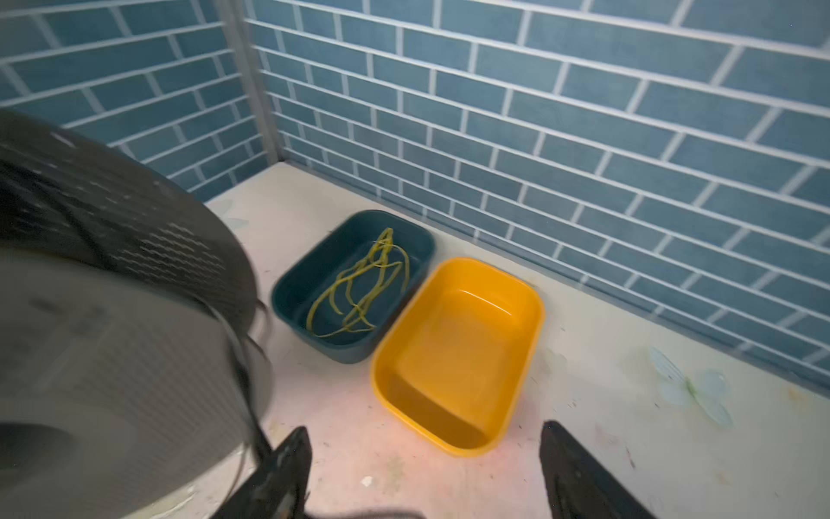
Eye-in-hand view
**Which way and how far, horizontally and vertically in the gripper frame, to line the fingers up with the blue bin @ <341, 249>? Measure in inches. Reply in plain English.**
In the gripper's own frame, pointing the fingers straight at the blue bin @ <341, 249> calls for a shift of 5 in to the left and 4 in down.

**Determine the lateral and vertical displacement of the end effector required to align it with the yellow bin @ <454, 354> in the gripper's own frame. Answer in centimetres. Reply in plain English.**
The sideways and vertical offset from the gripper's axis to the yellow bin @ <454, 354> is 5 cm to the right and 20 cm down.

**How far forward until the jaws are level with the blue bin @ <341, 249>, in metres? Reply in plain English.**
Ignoring sideways offset, the blue bin @ <341, 249> is ahead of the fingertips along the gripper's axis by 0.41 m.

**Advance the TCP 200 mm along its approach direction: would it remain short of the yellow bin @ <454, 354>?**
Yes

